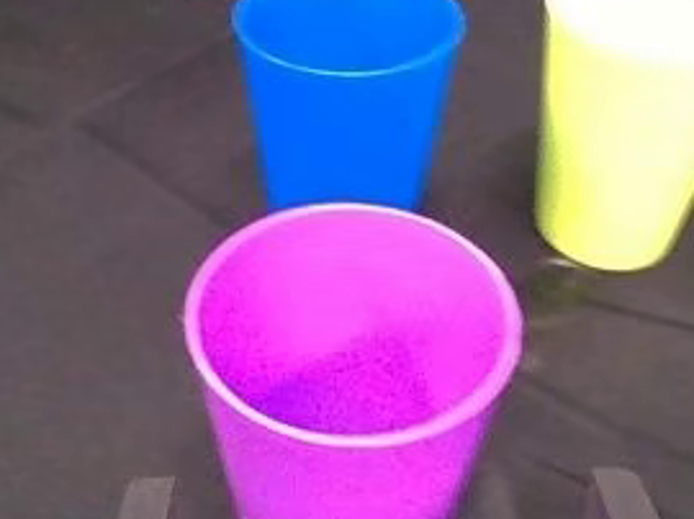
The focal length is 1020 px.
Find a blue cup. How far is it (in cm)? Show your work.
Pixel: (348, 83)
Endpoints: (244, 84), (449, 88)
Size in pixels = √((449 - 244)² + (88 - 84)²) = 205 px
Real size ≈ 5.8 cm
Depth = focal length × real size / size in pixels = 1020 × 5.8 / 205 = 28.9 cm
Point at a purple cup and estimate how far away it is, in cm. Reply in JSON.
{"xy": [353, 409], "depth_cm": 24.4}
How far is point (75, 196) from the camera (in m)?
0.349
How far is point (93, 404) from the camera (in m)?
0.279
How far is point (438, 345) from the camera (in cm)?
22.1
